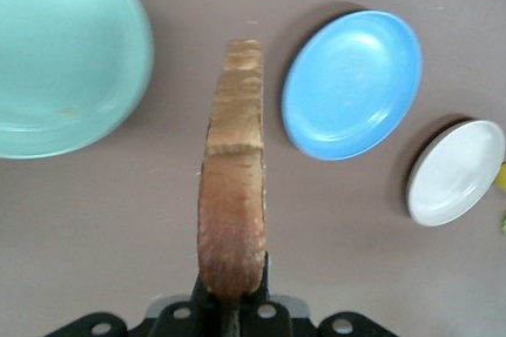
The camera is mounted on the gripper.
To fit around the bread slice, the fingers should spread 0.02 m.
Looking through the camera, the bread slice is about 0.13 m away.
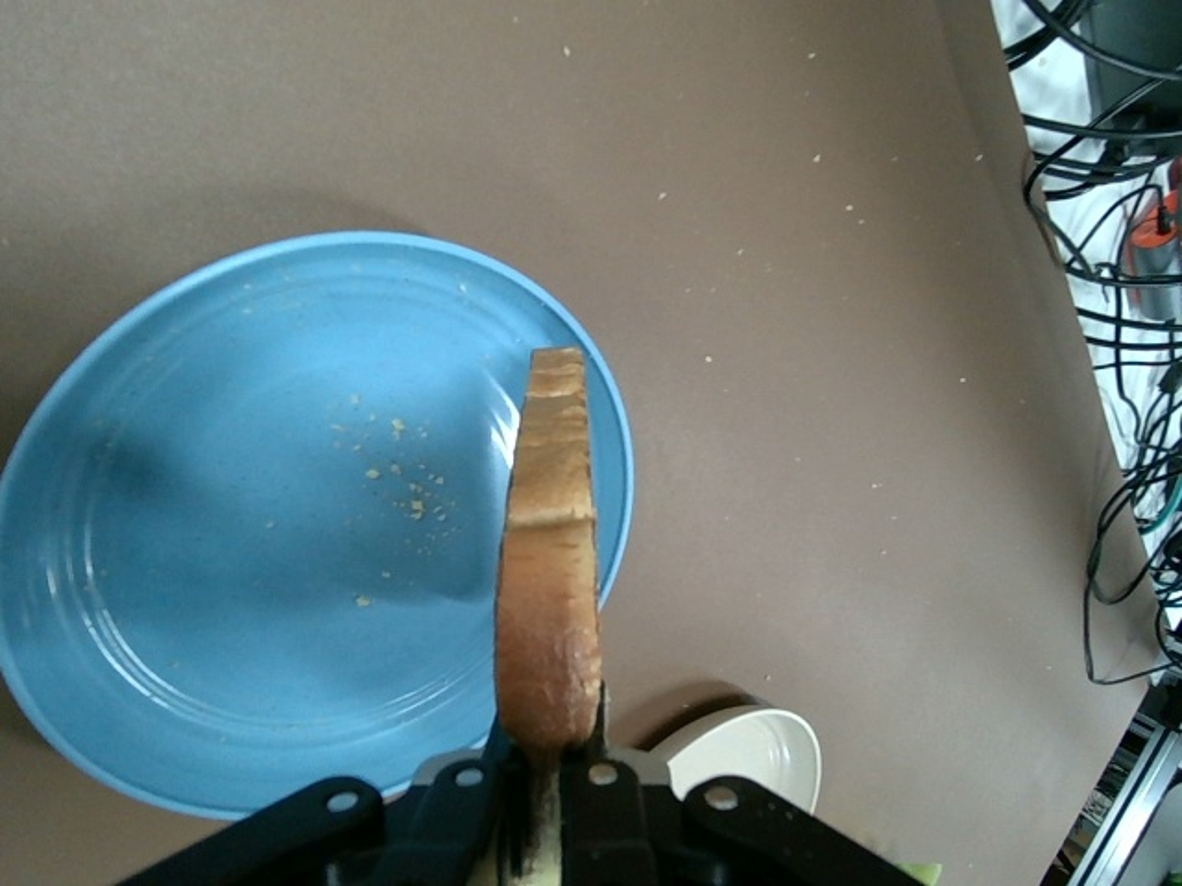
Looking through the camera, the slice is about 0.13 m away.
